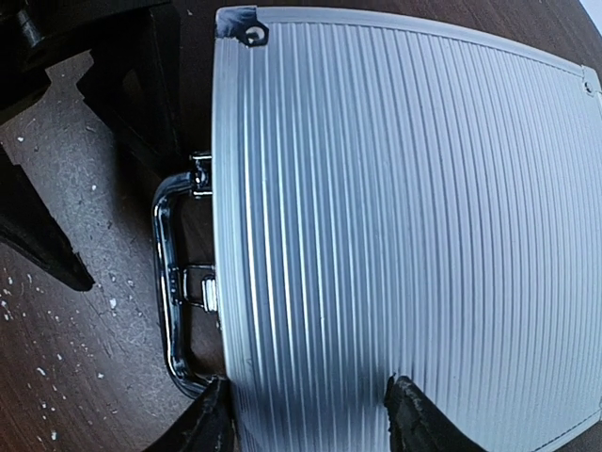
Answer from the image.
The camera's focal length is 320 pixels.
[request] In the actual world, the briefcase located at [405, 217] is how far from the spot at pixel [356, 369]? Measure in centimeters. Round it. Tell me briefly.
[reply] Approximately 5 cm.
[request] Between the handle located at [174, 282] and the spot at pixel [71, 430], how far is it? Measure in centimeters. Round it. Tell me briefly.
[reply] roughly 13 cm
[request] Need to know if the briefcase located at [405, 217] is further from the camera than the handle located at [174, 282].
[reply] No.
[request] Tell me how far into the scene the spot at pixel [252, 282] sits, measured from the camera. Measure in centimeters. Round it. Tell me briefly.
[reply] The depth is 9 cm.
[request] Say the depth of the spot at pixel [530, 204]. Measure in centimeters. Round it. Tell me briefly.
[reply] It's roughly 10 cm from the lens.
